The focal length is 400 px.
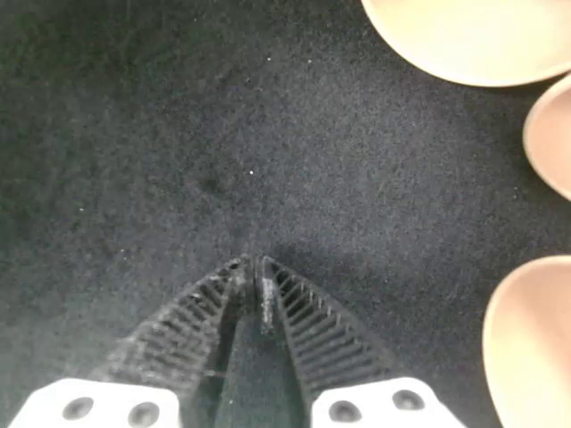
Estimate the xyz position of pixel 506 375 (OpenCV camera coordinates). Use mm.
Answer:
(78, 57, 140)

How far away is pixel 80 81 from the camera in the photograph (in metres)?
0.139

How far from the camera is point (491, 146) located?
0.152 m

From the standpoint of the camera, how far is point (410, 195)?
0.148 m

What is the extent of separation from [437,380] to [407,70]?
11.3cm

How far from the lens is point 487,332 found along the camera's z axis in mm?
142

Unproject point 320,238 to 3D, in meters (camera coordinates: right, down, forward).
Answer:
(0.014, 0.011, 0.143)

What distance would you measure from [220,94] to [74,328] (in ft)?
0.300

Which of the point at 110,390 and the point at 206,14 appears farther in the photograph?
the point at 206,14

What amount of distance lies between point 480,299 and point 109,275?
0.130m

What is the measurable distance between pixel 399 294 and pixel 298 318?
57 mm

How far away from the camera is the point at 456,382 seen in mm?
145

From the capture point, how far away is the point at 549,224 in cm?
15.2

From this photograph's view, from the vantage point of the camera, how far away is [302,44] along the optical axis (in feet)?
0.487

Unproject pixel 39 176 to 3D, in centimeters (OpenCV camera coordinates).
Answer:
(-7.9, -1.0, 13.3)

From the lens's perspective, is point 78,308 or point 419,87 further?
point 419,87

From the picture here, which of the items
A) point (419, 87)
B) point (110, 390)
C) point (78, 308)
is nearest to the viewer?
point (110, 390)

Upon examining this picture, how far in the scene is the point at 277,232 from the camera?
0.139 metres

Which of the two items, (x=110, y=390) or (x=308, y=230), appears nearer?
(x=110, y=390)

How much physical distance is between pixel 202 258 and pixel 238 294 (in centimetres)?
2.5

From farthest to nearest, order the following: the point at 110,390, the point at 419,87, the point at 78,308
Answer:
the point at 419,87, the point at 78,308, the point at 110,390

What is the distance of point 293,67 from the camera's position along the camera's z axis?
0.484 feet
